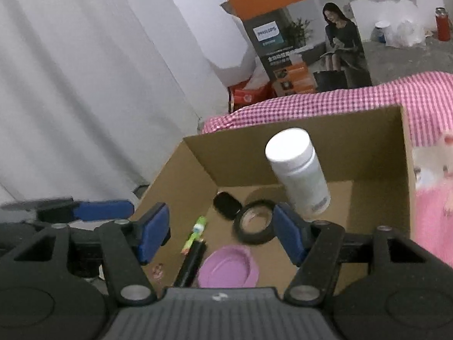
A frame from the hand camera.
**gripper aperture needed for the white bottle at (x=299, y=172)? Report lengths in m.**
0.051 m

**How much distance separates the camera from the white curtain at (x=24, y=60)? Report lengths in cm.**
93.7 cm

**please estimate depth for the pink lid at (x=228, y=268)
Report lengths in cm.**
34.2 cm

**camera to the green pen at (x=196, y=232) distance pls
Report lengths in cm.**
41.0 cm

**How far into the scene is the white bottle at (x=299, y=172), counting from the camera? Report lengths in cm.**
30.0 cm

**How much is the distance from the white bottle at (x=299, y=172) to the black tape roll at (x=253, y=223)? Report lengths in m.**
0.120 m

